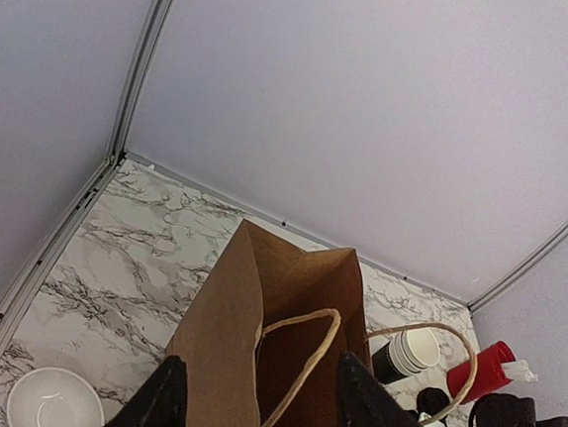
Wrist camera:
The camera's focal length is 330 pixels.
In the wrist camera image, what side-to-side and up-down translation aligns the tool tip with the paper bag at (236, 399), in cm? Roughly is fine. The horizontal and vertical correction to target the paper bag is 1 cm left and 12 cm down.
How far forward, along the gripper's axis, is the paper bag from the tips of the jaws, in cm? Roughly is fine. The paper bag lies ahead of the gripper tips, along the gripper axis, by 6 cm.
